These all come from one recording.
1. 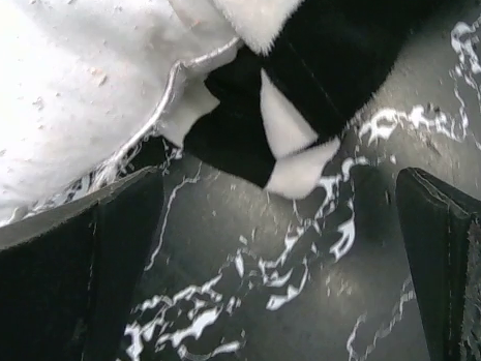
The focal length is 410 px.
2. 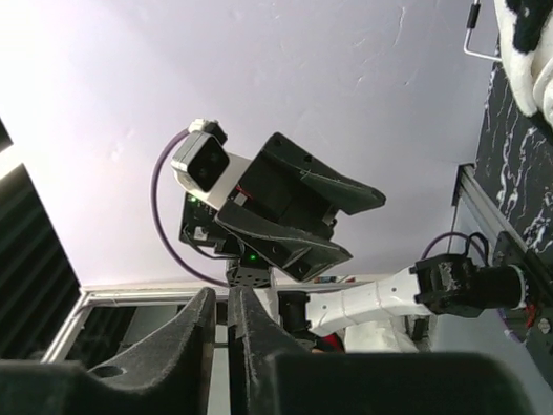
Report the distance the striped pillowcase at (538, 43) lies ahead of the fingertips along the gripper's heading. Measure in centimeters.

13.1

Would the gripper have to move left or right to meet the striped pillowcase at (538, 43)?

right

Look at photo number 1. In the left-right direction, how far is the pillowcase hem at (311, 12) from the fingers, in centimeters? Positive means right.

1.3

